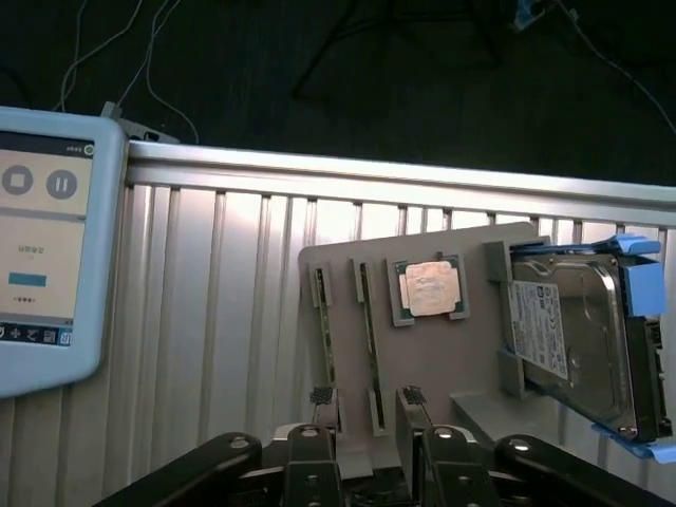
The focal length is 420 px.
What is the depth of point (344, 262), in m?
0.36
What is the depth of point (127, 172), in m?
0.36
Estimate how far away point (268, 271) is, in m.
0.36
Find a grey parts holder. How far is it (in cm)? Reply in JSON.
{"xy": [364, 349], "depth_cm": 35.6}
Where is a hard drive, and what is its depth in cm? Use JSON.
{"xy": [587, 343], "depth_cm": 23.9}
